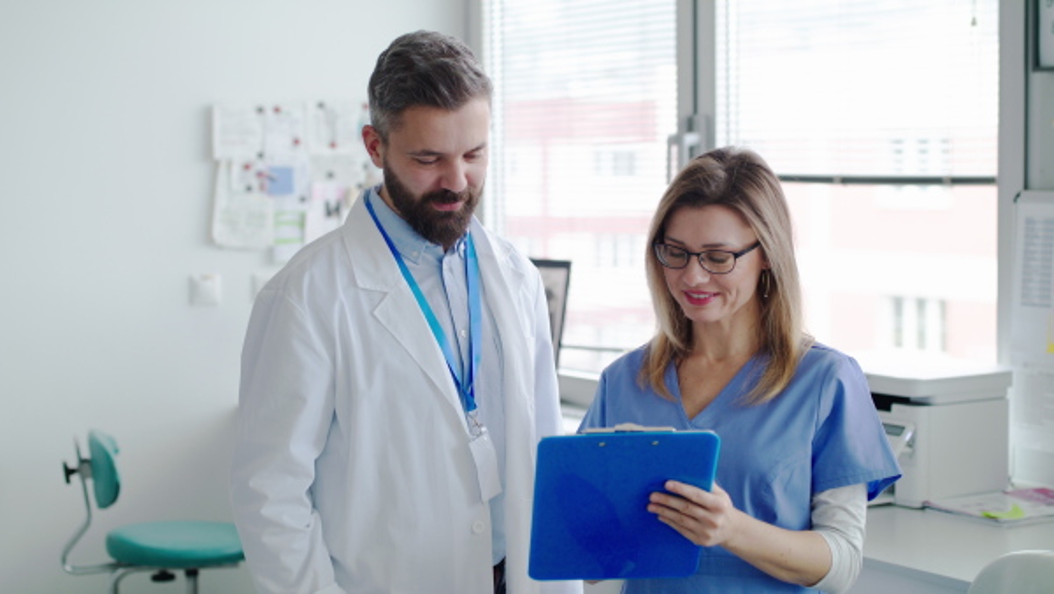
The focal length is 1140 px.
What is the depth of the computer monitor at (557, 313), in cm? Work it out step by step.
Opposite edges: (531, 258), (557, 366)
Actual size ≈ 33.6 cm
Size in pixels = √((557 - 531)² + (366 - 258)²) = 111 px
Depth = focal length · actual size / size in pixels = 1140 · 33.6 / 111 = 345.1 cm
